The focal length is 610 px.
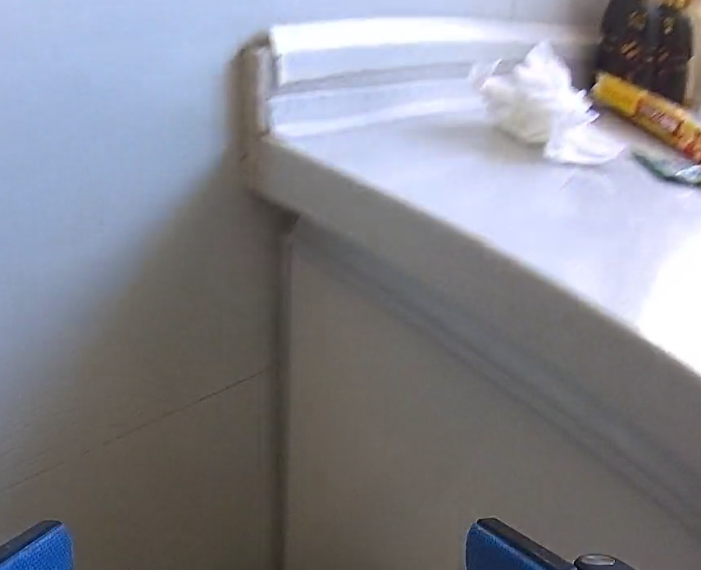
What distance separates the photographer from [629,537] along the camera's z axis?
22.3 centimetres

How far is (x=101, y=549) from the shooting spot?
1.211ft

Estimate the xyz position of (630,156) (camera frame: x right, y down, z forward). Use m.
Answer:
(0.191, -0.092, 0.376)

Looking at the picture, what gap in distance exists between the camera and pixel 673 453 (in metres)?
0.177

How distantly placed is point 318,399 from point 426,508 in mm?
103

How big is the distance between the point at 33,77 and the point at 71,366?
0.159m

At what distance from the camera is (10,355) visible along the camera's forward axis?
0.277 meters

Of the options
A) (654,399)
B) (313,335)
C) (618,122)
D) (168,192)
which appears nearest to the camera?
(654,399)

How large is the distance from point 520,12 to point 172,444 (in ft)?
1.410

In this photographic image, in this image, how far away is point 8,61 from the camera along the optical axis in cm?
22.3

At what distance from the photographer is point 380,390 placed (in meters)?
0.338

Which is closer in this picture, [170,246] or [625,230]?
[625,230]

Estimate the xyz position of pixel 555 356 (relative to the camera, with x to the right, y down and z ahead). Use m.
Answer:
(0.074, 0.024, 0.209)

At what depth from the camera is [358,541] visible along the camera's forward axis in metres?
0.410

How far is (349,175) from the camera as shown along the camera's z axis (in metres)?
0.280

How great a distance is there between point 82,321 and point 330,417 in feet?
0.560

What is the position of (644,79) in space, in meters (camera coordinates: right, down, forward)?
(0.284, -0.203, 0.509)

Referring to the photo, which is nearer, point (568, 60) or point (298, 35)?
point (298, 35)

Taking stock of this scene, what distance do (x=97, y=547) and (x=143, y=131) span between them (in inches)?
11.09

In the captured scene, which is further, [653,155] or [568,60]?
[568,60]

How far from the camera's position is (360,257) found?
0.311 m

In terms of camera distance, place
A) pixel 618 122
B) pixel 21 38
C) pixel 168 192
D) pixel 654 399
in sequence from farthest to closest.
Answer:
pixel 618 122
pixel 168 192
pixel 21 38
pixel 654 399

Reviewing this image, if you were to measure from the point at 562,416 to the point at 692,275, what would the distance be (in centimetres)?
8.4
